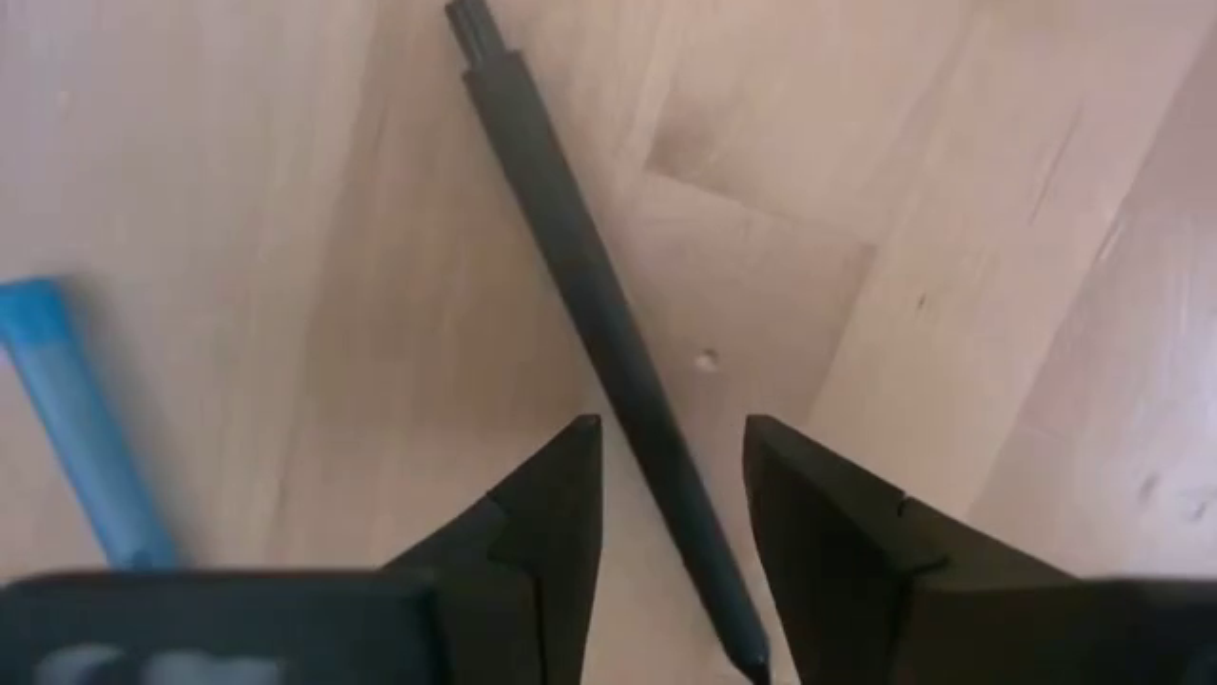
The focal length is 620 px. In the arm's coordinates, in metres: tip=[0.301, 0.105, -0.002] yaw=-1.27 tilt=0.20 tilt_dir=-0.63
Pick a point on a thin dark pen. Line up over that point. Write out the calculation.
Thin dark pen: pixel (588, 333)
Spot straight below the gripper: (662, 436)
Offset right in the picture ≈ -0.014 m
Offset up in the picture ≈ 0.020 m
Picture right, in the arm's axes = (cos(yaw), sin(yaw)) = (cos(-1.27), sin(-1.27)) = (0.296, -0.955)
Picture up, in the arm's axes = (-sin(yaw), cos(yaw)) = (0.955, 0.296)
Move = offset right × picture right + offset up × picture up = -0.014 × (0.296, -0.955) + 0.020 × (0.955, 0.296) = (0.015, 0.019) m
Target = tip + move = (0.301, 0.105) + (0.015, 0.019) = (0.316, 0.124) m
Distance to move = √(0.015² + 0.019²) = 0.024 m
Already lined up (within 0.02 m)? 0.024 ≥ 0.02, so no
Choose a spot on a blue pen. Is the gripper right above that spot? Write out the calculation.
Blue pen: pixel (73, 425)
Spot straight below the gripper: (662, 436)
Offset right in the picture ≈ -0.096 m
Offset up in the picture ≈ 0.008 m
Picture right, in the arm's axes = (cos(yaw), sin(yaw)) = (cos(-1.27), sin(-1.27)) = (0.296, -0.955)
Picture up, in the arm's axes = (-sin(yaw), cos(yaw)) = (0.955, 0.296)
Move = offset right × picture right + offset up × picture up = -0.096 × (0.296, -0.955) + 0.008 × (0.955, 0.296) = (-0.021, 0.094) m
Target = tip + move = (0.301, 0.105) + (-0.021, 0.094) = (0.280, 0.199) m
Distance to move = √((-0.021)² + 0.094²) = 0.096 m
Lined up (within 0.02 m)? 0.096 ≥ 0.02, so no
